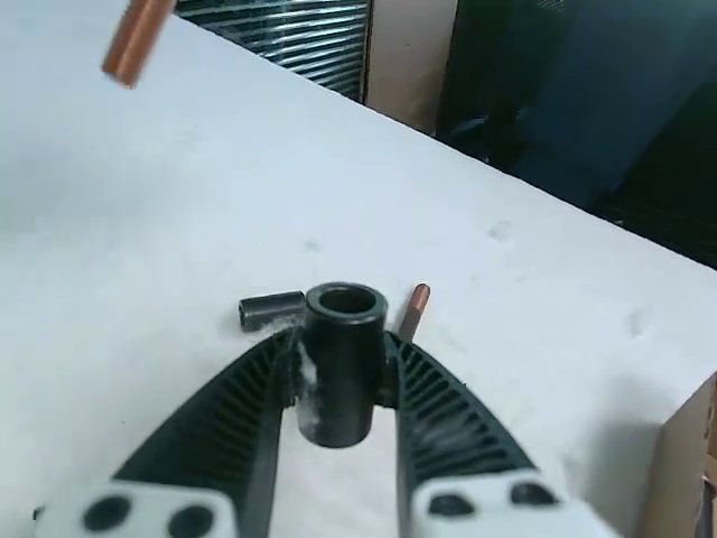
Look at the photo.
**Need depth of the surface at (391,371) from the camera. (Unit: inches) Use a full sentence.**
The estimated depth of the surface at (391,371) from the camera is 4.9 inches.

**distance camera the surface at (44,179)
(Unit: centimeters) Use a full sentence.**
The distance from the camera to the surface at (44,179) is 32.1 centimeters.

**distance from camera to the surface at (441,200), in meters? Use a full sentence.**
The range from the camera to the surface at (441,200) is 0.393 meters.

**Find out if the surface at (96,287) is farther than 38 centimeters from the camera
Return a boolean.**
False

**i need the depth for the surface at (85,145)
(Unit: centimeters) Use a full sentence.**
The surface at (85,145) sits 35.8 centimeters from the camera.

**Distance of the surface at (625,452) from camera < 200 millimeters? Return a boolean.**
False

